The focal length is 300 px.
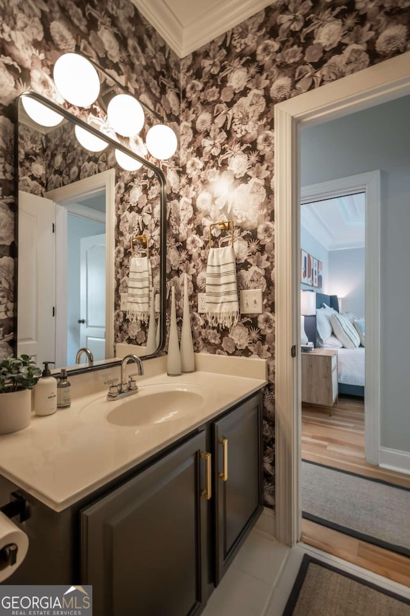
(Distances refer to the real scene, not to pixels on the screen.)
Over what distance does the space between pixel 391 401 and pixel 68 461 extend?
7.57ft

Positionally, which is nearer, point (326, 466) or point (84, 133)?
point (84, 133)

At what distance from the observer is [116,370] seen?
1.42 meters

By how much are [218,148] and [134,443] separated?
5.11 ft

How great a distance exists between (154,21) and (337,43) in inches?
39.3

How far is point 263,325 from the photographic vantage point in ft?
5.07

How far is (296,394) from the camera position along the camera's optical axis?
151 centimetres

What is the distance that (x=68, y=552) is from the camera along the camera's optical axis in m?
0.66

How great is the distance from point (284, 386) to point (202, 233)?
0.96 meters

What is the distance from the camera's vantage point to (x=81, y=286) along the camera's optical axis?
4.21ft

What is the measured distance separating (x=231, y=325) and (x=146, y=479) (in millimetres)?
955

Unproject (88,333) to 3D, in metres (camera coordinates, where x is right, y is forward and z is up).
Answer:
(-0.52, 1.33, -0.11)

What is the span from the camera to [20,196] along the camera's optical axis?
1.08 m

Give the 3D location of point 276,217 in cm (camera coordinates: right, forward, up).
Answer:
(35, 148, 45)

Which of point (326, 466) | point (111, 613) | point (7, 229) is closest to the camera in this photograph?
point (111, 613)

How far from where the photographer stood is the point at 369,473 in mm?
2104

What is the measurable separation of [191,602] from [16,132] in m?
1.72

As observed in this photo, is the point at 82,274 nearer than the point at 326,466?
Yes

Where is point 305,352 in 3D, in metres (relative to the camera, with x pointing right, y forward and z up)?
(1.12, 3.32, -0.50)

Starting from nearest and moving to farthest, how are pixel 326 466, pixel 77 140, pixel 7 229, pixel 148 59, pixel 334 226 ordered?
pixel 7 229 < pixel 77 140 < pixel 148 59 < pixel 326 466 < pixel 334 226

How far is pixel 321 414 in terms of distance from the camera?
3.18 m

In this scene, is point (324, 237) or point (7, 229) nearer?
point (7, 229)

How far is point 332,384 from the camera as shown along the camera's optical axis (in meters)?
3.18
